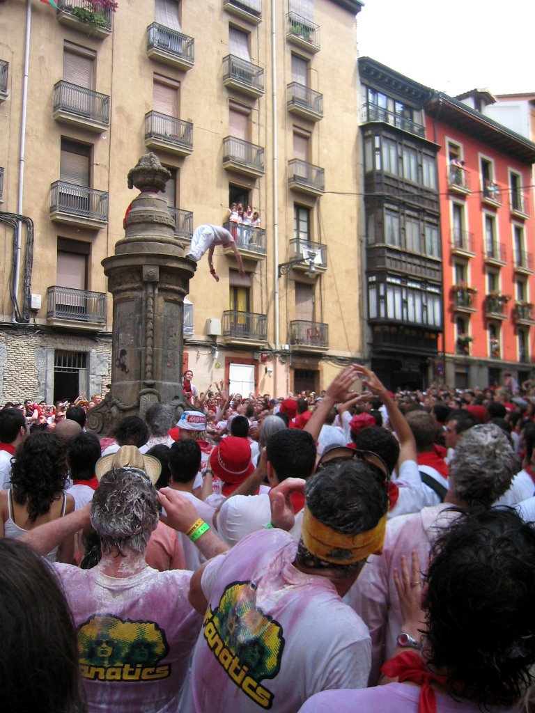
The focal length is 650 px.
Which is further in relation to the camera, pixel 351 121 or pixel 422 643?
pixel 351 121

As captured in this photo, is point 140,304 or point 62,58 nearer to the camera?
point 140,304

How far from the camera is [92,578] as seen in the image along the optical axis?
221cm

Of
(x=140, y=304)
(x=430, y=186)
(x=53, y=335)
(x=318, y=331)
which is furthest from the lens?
(x=430, y=186)

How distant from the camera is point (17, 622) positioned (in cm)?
106

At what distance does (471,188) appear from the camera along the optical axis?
3503cm

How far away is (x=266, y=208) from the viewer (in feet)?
83.9

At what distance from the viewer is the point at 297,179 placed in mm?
26328

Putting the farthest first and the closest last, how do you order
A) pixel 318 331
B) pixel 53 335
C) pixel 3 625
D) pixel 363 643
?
pixel 318 331 > pixel 53 335 > pixel 363 643 > pixel 3 625

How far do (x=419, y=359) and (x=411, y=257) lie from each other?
4.82m

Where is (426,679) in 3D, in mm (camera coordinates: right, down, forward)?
(354, 719, 1441)

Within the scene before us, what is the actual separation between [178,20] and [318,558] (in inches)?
1010

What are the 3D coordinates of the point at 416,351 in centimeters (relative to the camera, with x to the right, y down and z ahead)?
(691, -24, 3009)

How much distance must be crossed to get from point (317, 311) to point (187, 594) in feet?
83.1

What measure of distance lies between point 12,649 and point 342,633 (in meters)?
0.89

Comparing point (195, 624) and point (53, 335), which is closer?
point (195, 624)

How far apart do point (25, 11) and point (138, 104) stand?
14.1ft

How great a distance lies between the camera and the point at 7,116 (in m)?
19.4

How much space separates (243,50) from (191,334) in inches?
469

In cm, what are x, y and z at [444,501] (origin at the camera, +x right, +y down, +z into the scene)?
(86, 71, 316)

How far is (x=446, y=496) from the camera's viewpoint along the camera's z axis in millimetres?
3127

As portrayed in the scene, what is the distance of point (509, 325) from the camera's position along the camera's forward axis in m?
36.7

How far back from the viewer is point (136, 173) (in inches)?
418
